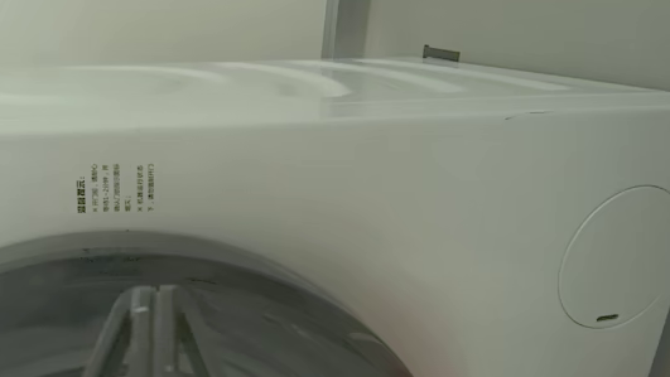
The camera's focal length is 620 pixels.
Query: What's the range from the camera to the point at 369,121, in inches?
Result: 16.5 in
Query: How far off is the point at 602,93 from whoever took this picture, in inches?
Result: 21.5 in
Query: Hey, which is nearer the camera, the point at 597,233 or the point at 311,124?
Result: The point at 311,124
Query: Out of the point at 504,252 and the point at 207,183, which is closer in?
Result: The point at 207,183
